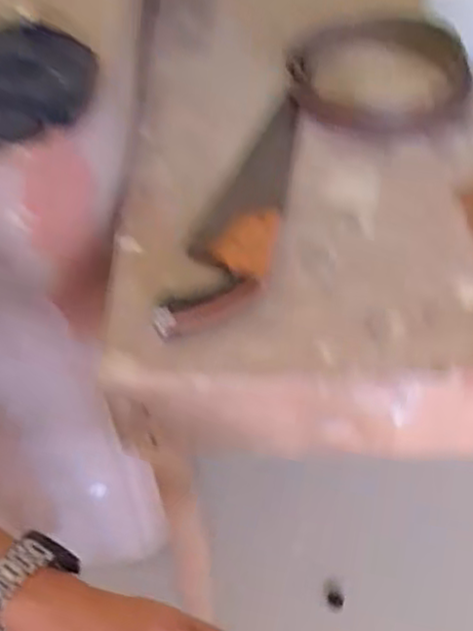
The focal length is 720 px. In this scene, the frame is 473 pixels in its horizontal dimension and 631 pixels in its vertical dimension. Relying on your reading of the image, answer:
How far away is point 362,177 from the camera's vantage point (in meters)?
0.743

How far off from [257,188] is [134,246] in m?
0.137

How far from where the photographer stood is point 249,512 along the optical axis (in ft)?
3.945

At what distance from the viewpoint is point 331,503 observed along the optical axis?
1.148 m

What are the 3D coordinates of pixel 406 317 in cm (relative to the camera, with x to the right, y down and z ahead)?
(14.7, 0.3, 61.4)

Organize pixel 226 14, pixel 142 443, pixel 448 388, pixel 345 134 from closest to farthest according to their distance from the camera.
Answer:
pixel 448 388 → pixel 142 443 → pixel 345 134 → pixel 226 14

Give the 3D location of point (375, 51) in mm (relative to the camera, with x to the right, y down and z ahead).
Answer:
(166, -305, 880)

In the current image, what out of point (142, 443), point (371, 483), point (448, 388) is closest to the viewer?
point (448, 388)

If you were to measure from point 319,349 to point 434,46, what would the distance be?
16.83 inches

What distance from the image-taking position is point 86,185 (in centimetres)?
69.7

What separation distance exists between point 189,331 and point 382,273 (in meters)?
0.181

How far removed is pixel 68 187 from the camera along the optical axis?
2.277 feet

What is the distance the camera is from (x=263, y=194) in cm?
71.9

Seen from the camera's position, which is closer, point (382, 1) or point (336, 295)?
point (336, 295)

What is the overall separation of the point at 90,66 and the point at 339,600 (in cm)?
89.8

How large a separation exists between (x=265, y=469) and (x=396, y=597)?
29.9 cm

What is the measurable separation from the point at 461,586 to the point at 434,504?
0.142 metres

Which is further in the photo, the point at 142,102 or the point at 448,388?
the point at 142,102

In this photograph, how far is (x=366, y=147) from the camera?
0.774m

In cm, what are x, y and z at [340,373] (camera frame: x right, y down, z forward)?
(8.7, 4.9, 58.7)

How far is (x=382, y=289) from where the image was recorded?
0.633 metres

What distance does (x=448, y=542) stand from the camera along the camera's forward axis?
1.067 m
